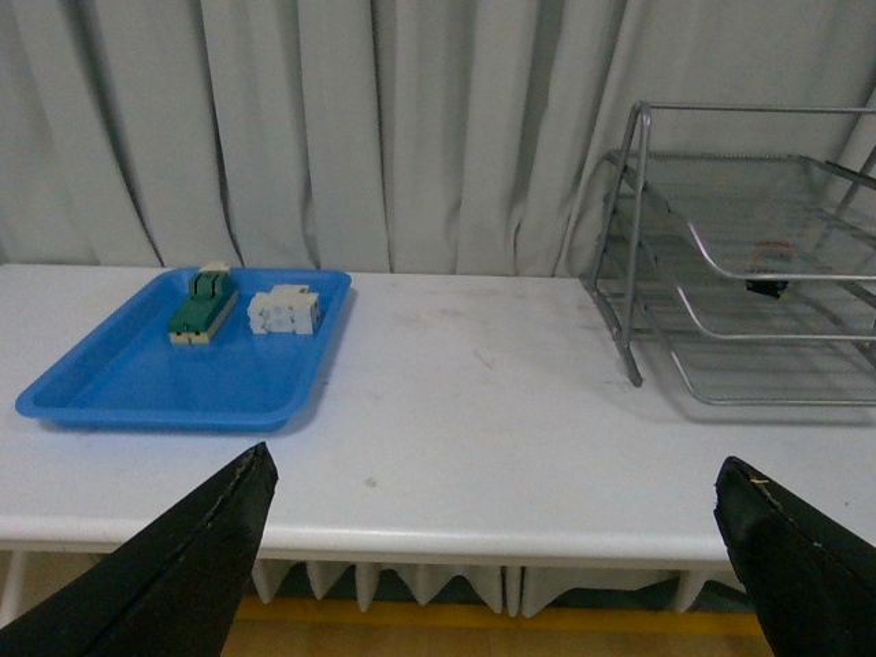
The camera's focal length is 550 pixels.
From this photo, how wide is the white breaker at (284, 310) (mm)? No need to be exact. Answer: It measures about 82 millimetres.
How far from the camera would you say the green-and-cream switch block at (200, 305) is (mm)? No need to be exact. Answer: About 657 millimetres.
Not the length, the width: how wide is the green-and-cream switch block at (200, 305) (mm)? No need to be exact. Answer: Approximately 57 millimetres.
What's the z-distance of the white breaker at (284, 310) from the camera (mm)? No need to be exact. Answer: It's about 638 millimetres away.
